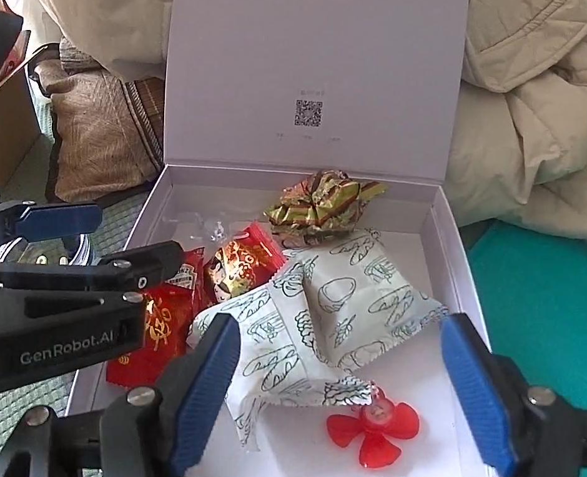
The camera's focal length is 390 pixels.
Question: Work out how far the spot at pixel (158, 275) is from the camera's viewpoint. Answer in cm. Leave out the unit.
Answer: 16.8

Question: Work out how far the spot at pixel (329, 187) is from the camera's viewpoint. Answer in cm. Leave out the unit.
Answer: 23.7

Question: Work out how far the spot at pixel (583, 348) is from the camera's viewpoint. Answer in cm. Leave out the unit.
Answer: 24.4

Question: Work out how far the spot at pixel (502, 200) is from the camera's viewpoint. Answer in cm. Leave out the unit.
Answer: 29.0

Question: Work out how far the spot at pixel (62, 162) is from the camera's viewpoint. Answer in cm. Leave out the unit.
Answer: 34.9

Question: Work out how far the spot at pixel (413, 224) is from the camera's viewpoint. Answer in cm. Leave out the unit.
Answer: 31.3

